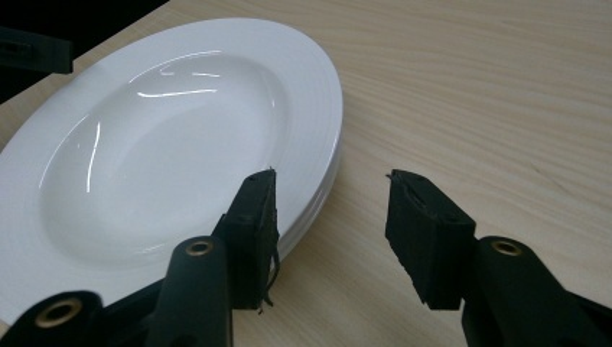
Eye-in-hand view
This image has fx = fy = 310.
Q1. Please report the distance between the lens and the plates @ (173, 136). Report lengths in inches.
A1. ~9.2 in

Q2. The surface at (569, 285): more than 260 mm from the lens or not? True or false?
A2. False

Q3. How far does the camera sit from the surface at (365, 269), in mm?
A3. ~162 mm

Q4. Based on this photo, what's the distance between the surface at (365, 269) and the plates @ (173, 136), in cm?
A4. ~16.7 cm

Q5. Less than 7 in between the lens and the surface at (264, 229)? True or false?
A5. True

